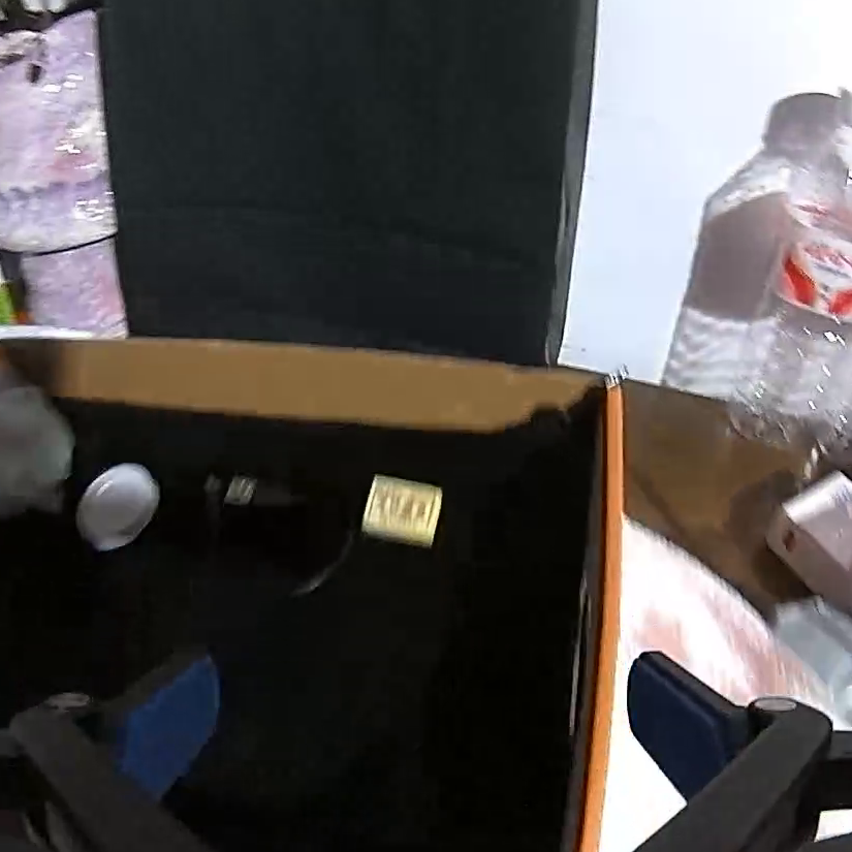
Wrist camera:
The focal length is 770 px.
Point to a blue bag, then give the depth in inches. I can't tell, because I don't see any blue bag.
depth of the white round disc 13.7 in
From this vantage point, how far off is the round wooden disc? This photo doesn't show any round wooden disc.
